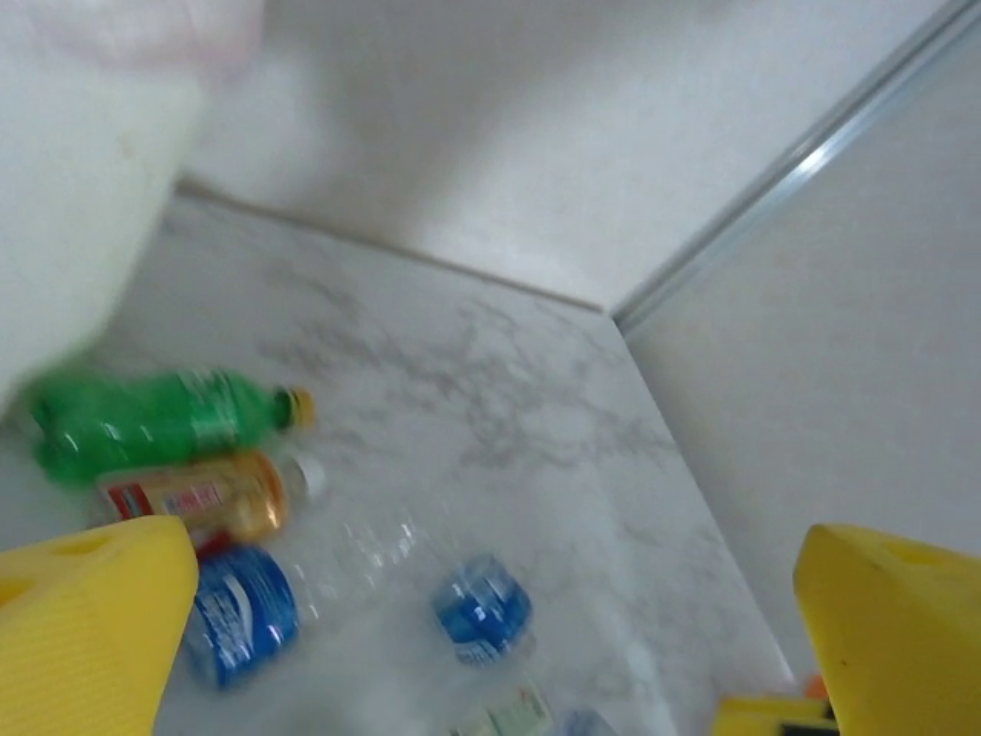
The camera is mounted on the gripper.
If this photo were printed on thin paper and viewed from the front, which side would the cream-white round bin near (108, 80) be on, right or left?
Left.
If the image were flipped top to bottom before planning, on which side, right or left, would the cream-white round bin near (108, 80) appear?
Left.
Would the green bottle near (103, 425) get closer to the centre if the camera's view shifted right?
No.
